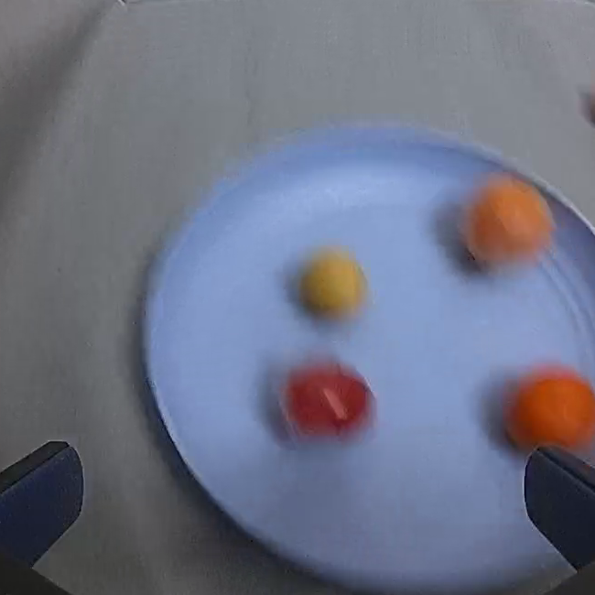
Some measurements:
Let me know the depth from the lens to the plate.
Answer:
About 9.3 inches from the camera.
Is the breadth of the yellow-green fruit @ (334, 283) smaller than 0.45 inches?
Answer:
no
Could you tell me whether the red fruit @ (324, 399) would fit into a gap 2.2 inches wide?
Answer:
yes
